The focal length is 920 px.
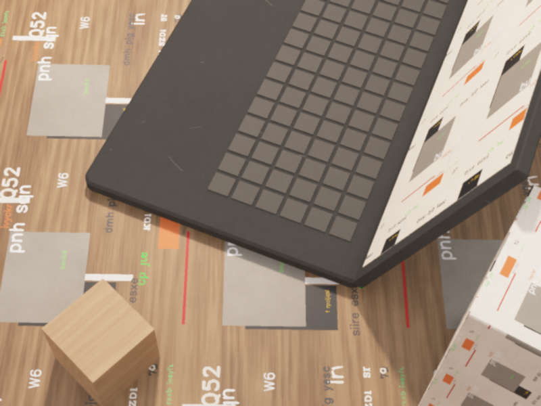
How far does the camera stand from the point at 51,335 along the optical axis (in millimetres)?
568

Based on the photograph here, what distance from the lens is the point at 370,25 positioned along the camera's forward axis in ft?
2.478

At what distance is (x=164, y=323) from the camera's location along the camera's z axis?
62.8cm

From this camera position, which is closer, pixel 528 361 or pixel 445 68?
pixel 528 361

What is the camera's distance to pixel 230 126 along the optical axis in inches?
27.56

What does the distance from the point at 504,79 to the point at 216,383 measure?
269 mm

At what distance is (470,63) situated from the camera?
0.651 metres

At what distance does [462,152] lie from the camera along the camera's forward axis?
561 millimetres

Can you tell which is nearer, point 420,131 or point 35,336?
point 35,336

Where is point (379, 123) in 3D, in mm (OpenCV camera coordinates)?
(84, -61, 705)

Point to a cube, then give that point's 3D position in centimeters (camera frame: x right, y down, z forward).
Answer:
[102,342], at (-10.4, 8.7, 56.7)

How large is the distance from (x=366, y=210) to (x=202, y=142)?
0.440 ft

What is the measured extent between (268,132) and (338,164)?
0.195 ft

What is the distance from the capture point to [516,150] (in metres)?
0.480

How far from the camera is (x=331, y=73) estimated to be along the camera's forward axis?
2.389 ft

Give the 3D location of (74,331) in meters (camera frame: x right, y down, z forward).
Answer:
(-0.122, 0.080, 0.570)

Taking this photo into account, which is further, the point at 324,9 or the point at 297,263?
the point at 324,9

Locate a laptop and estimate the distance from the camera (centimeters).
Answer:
(331, 126), 70.2 centimeters

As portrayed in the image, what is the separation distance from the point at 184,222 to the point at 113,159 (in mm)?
74
